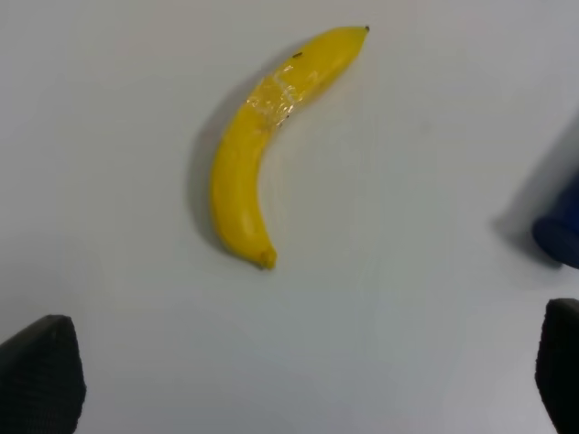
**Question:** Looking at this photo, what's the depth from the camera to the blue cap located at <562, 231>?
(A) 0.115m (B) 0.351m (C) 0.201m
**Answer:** (B) 0.351m

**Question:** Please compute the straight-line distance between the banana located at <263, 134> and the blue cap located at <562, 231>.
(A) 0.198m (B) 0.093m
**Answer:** (A) 0.198m

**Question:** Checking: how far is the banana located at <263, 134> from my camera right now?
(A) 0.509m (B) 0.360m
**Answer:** (B) 0.360m

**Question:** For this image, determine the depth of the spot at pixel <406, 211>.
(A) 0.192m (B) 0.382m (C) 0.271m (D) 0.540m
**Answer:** (B) 0.382m

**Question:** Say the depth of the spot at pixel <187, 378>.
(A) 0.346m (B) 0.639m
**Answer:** (A) 0.346m

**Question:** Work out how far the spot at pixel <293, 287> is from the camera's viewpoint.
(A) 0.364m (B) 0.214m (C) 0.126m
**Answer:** (A) 0.364m

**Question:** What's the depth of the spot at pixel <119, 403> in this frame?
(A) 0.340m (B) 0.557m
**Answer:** (A) 0.340m

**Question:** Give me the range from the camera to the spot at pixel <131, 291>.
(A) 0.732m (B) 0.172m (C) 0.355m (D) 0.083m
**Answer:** (C) 0.355m

